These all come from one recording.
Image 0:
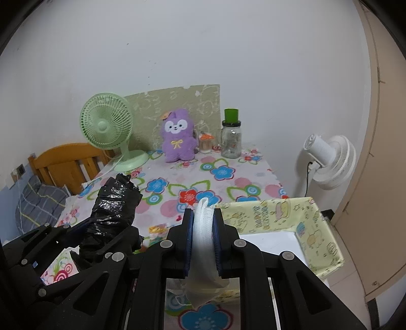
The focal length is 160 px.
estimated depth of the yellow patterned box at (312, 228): 21.9 cm.
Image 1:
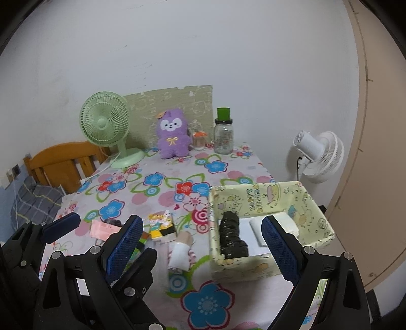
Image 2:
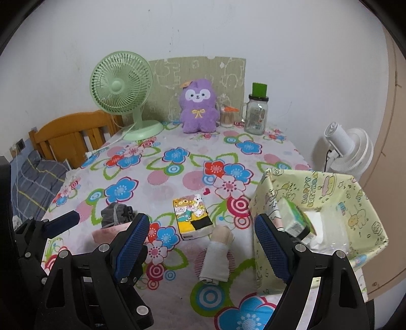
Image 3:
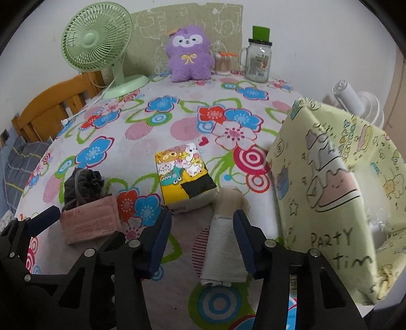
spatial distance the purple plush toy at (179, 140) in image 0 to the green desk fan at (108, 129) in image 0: 27.0 cm.
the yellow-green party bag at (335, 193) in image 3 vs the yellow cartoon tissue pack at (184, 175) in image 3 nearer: The yellow-green party bag.
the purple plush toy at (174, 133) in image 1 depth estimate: 61.2 cm.
